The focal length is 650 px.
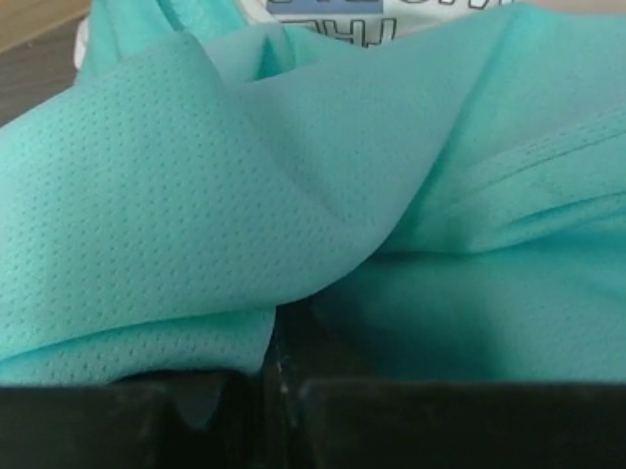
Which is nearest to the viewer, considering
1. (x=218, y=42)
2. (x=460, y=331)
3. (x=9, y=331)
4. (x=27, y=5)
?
(x=9, y=331)

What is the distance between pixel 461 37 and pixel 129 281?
0.258 ft

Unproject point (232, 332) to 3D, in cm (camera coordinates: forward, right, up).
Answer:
(8.7, -1.1, -1.3)

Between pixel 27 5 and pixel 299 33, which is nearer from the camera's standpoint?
pixel 299 33

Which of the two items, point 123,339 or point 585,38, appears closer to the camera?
point 123,339

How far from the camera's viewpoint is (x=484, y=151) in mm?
116

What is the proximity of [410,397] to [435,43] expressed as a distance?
9.7 cm

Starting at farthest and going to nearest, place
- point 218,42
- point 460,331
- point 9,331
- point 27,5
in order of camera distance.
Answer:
point 27,5 → point 218,42 → point 460,331 → point 9,331

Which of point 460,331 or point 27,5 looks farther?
point 27,5

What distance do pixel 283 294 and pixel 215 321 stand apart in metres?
0.010

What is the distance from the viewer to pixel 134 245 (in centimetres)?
8.0

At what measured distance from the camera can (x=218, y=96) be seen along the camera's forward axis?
8.9 cm

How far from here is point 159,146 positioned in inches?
3.31

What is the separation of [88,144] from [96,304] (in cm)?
2.2

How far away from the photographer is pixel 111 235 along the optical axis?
0.262 feet

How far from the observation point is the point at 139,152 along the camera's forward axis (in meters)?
0.084

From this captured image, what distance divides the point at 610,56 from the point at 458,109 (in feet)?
0.101

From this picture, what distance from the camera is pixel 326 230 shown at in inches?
3.68

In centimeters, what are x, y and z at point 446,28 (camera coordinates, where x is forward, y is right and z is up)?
(12.3, 2.5, 3.9)

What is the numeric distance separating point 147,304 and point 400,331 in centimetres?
4.9

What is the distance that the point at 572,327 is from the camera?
108mm

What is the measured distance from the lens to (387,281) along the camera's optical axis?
0.374 feet

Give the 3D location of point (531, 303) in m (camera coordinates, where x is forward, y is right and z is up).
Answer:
(0.110, 0.036, -0.011)
